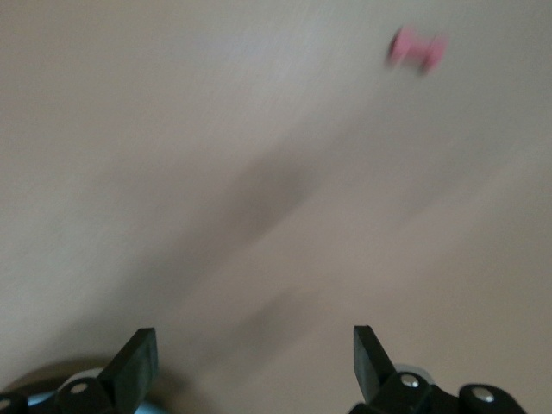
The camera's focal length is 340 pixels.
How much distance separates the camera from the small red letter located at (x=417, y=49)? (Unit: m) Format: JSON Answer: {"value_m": 0.211}
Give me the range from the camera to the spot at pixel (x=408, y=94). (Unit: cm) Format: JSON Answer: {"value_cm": 21.7}
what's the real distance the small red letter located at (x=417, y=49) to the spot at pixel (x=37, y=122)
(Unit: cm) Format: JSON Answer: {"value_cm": 23.8}
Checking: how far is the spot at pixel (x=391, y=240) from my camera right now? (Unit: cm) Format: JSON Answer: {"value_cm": 23.9}
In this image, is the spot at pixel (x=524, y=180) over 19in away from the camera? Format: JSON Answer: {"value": false}
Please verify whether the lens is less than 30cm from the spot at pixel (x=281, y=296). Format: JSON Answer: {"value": true}
